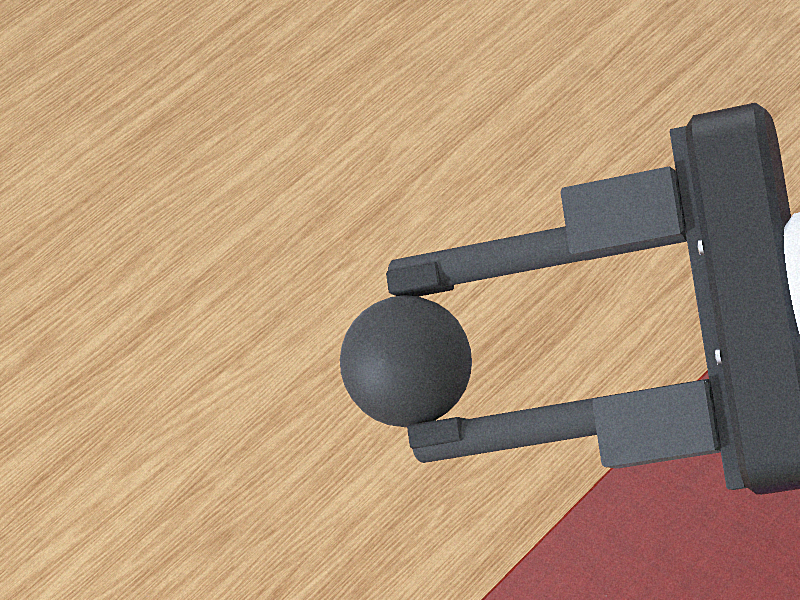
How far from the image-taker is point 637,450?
644 millimetres

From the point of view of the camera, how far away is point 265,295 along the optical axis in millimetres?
2032

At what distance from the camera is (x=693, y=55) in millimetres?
2244

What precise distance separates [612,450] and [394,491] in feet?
4.028

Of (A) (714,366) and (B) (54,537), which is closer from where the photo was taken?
(A) (714,366)

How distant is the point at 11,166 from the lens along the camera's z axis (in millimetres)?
2169

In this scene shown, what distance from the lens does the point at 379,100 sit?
2215mm

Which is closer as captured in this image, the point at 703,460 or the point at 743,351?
the point at 743,351

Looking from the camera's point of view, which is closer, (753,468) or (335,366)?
(753,468)

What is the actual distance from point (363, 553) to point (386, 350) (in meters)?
1.180

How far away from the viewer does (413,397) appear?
66.2 centimetres

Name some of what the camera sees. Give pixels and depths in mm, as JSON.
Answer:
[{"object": "ball", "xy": [405, 361], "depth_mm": 659}]

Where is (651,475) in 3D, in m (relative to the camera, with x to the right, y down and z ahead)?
(0.119, 0.083, 0.993)

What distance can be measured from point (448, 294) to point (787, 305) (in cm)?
139.8

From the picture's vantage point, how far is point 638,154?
7.036 feet

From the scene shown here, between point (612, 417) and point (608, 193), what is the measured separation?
70mm

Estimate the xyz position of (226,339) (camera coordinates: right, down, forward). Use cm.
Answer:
(-16.5, 3.8, 199.6)

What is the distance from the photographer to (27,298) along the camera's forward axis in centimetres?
204.2
